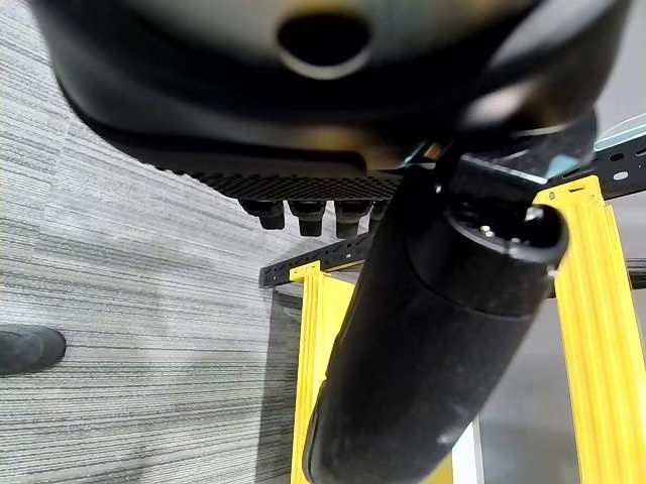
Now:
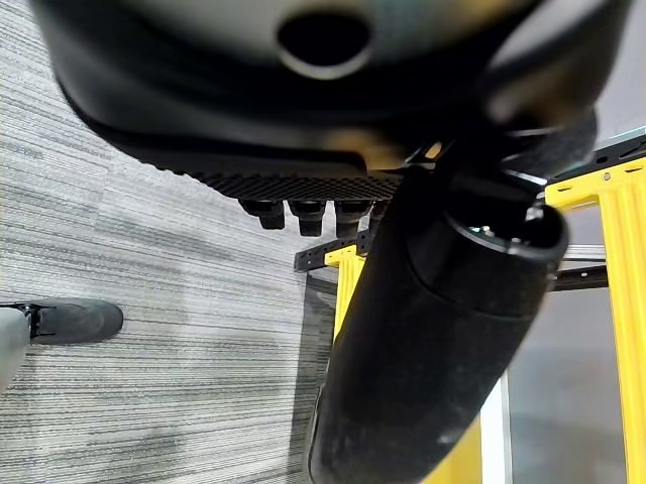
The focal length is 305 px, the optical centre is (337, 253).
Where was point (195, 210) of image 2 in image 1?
[149, 226]
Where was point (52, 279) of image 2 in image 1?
out of view
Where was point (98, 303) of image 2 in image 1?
[37, 329]
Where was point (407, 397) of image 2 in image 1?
on the gripper
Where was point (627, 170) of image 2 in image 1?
[570, 190]
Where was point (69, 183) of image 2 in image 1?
[6, 199]
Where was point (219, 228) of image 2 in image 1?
[176, 244]
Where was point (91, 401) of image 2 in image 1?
[29, 438]
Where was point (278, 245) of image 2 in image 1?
[241, 261]
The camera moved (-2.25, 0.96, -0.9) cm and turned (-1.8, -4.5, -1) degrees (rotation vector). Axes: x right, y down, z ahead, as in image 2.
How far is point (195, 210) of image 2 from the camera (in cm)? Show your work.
Same point in image 1: (149, 226)
Lens distortion: small
With the camera's turn undone = (149, 226) rotated by (1.8, 4.5, 1) degrees = (181, 215)
Shift in x = 181 - 195 = -14 px
Pixels from centre = 181 - 337 = -156 px
Depth = (focal length * move right - pixels from centre * move ahead) / shift = (305 * (-2.25) - (-156) * (-0.9)) / (-14) = (-686.25 - 140.4) / (-14) = -826.65 / (-14) = 59.0 cm
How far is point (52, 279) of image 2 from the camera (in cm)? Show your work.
Same point in image 1: out of view, so can't triangulate
Depth: about 46.1 cm
